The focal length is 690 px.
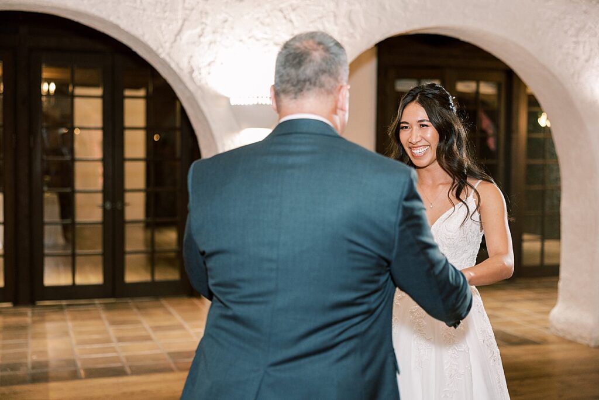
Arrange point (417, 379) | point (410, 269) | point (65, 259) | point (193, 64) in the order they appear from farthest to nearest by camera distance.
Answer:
point (65, 259)
point (193, 64)
point (417, 379)
point (410, 269)

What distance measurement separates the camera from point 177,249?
24.4 ft

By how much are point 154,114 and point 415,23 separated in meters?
3.33

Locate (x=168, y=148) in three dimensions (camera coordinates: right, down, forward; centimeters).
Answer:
(-141, -55, 734)

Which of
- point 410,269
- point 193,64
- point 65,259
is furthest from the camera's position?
point 65,259

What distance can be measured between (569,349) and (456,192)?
329cm

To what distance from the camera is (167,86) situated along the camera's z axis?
7.27 m

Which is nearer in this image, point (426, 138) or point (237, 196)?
point (237, 196)

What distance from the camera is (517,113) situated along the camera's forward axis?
8.16m

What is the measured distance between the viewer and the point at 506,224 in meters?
2.66

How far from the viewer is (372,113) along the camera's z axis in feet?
24.2

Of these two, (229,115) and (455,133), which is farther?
(229,115)

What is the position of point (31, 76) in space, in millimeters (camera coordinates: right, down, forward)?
(-2672, -1232, 6844)

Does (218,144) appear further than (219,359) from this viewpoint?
Yes

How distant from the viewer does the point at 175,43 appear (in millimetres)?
4492

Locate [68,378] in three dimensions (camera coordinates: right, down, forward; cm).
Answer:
(-158, 122, 469)

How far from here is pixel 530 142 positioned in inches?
327

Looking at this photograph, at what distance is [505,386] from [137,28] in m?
3.12

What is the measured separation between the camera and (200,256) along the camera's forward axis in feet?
5.38

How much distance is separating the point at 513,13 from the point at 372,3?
44.8 inches

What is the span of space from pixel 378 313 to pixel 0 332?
5262 millimetres

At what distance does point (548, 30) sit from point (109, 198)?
14.9 feet

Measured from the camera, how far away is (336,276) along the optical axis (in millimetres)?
1432
